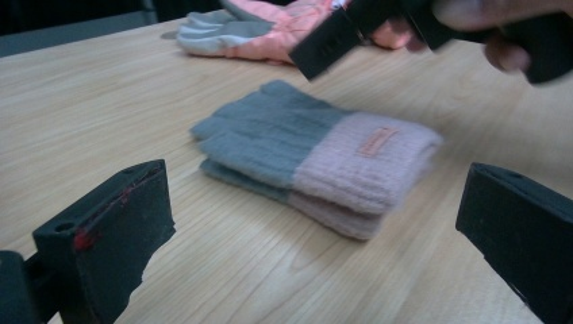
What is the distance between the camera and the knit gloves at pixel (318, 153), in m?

0.164 metres, roughly.

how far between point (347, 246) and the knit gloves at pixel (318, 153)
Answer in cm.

It's about 5.2 centimetres.

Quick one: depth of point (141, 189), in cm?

Roughly 7.5 centimetres.

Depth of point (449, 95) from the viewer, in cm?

It's about 28.2 centimetres away.

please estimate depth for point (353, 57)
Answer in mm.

364 millimetres.

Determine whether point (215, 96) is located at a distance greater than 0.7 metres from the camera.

no

